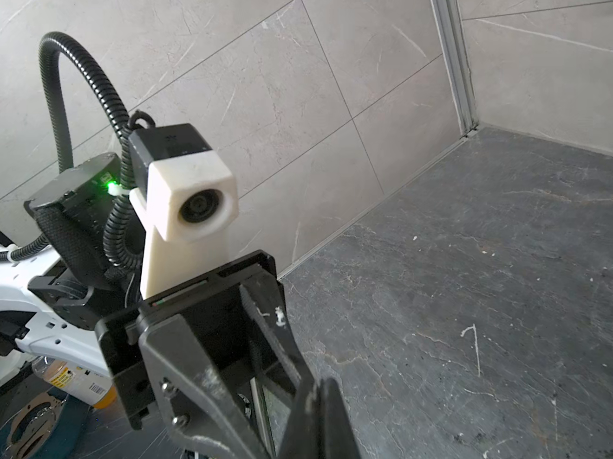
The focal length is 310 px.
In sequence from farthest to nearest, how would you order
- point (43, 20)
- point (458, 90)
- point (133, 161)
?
point (458, 90)
point (43, 20)
point (133, 161)

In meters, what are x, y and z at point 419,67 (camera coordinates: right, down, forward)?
(0.268, -0.361, 0.712)

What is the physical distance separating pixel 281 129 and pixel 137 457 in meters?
0.639

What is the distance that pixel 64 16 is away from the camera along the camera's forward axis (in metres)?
0.499

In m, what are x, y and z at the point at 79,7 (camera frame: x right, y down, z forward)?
(-0.360, -0.334, 0.499)

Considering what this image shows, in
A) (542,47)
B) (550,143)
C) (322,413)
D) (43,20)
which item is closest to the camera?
(322,413)

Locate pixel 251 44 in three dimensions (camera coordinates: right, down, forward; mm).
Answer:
(-107, -334, 591)

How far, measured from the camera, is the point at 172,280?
0.190 metres

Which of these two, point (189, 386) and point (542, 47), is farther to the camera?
point (542, 47)

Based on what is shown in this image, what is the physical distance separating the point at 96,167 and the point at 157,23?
1.508 feet

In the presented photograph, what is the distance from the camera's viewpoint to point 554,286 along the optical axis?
41.7 cm

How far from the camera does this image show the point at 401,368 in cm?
45.3

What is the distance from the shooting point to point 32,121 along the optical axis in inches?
21.38

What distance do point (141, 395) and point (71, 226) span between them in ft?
0.350

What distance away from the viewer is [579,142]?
569 mm

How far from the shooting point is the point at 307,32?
24.11 inches

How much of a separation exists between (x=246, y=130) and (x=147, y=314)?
0.543 metres

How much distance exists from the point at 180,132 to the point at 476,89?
80.6 cm

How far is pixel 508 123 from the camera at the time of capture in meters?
0.701

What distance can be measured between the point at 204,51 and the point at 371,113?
1.236 ft

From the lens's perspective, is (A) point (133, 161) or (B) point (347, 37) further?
(B) point (347, 37)

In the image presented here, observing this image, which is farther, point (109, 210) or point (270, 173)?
point (270, 173)

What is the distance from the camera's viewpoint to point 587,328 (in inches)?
14.50
